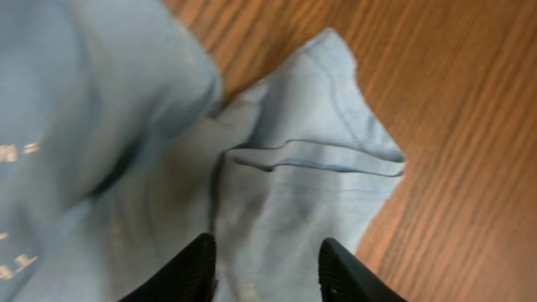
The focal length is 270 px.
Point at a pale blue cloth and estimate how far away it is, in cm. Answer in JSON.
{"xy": [153, 170], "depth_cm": 11.5}
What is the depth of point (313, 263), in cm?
13.9
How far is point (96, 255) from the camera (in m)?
0.116
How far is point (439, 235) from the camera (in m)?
0.162
